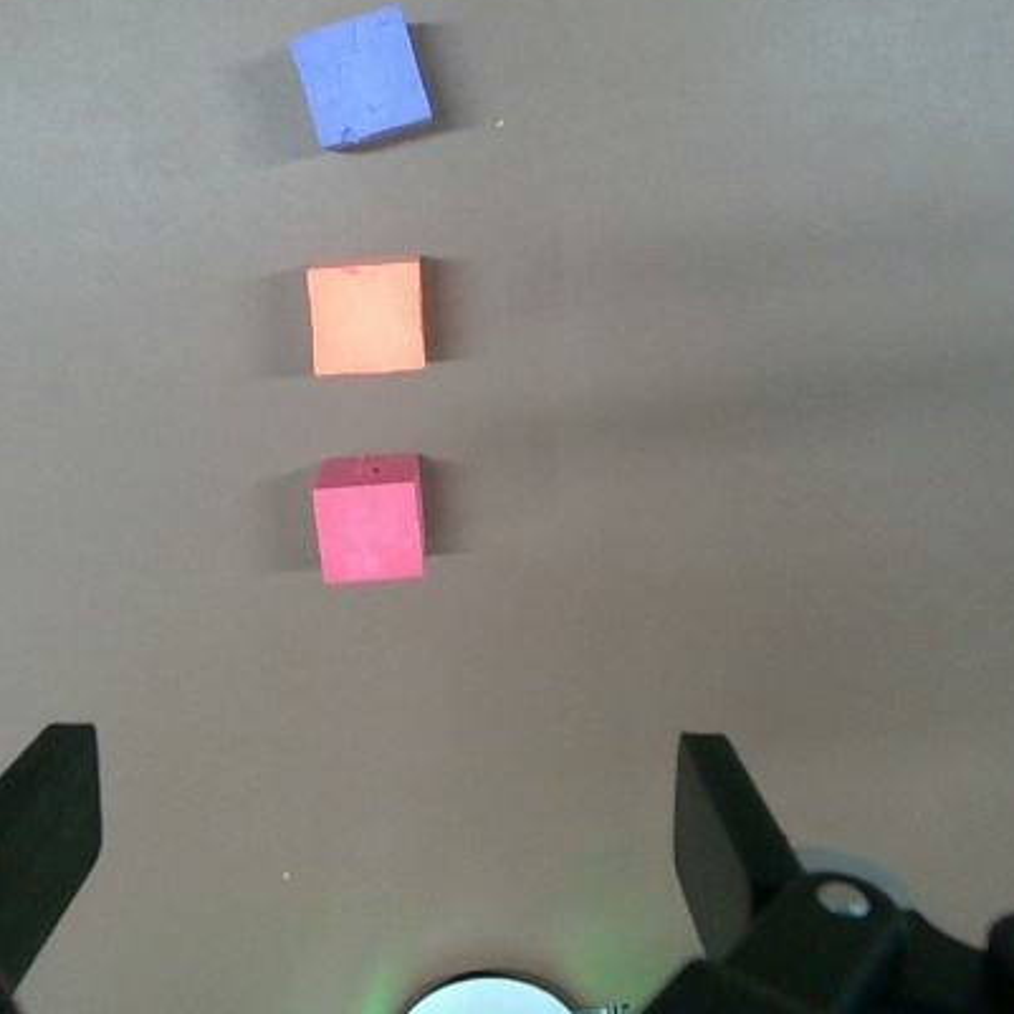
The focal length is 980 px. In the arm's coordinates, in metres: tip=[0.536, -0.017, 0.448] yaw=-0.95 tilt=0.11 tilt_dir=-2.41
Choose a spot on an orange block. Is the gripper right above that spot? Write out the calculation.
Orange block: pixel (360, 304)
Where the gripper would land: (424, 376)
Offset right in the image ≈ -0.033 m
Offset up in the image ≈ 0.050 m
Image right, in the arm's axes = (cos(yaw), sin(yaw)) = (cos(-0.95), sin(-0.95)) = (0.582, -0.813)
Image up, in the arm's axes = (-sin(yaw), cos(yaw)) = (0.813, 0.582)
Move = offset right × image right + offset up × image up = -0.033 × (0.582, -0.813) + 0.050 × (0.813, 0.582) = (0.021, 0.056) m
Target = tip + move = (0.536, -0.017) + (0.021, 0.056) = (0.557, 0.039) m
Length of the move = √(0.021² + 0.056²) = 0.060 m
Lined up (within 0.02 m)? 0.060 ≥ 0.02, so no
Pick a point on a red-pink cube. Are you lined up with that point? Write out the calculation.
Red-pink cube: pixel (367, 496)
Where the gripper would land: (424, 376)
Offset right in the image ≈ -0.034 m
Offset up in the image ≈ -0.061 m
Image right, in the arm's axes = (cos(yaw), sin(yaw)) = (cos(-0.95), sin(-0.95)) = (0.582, -0.813)
Image up, in the arm's axes = (-sin(yaw), cos(yaw)) = (0.813, 0.582)
Move = offset right × image right + offset up × image up = -0.034 × (0.582, -0.813) + (-0.061) × (0.813, 0.582) = (-0.069, -0.008) m
Target = tip + move = (0.536, -0.017) + (-0.069, -0.008) = (0.467, -0.025) m
Length of the move = √((-0.069)² + (-0.008)²) = 0.069 m
Lined up (within 0.02 m)? 0.069 ≥ 0.02, so no
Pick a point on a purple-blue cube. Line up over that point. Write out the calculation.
Purple-blue cube: pixel (355, 64)
Where the gripper would land: (424, 376)
Offset right in the image ≈ -0.030 m
Offset up in the image ≈ 0.176 m
Image right, in the arm's axes = (cos(yaw), sin(yaw)) = (cos(-0.95), sin(-0.95)) = (0.582, -0.813)
Image up, in the arm's axes = (-sin(yaw), cos(yaw)) = (0.813, 0.582)
Move = offset right × image right + offset up × image up = -0.030 × (0.582, -0.813) + 0.176 × (0.813, 0.582) = (0.126, 0.127) m
Target = tip + move = (0.536, -0.017) + (0.126, 0.127) = (0.662, 0.110) m
Length of the move = √(0.126² + 0.127²) = 0.179 m
Already lined up (within 0.02 m)? 0.179 ≥ 0.02, so no
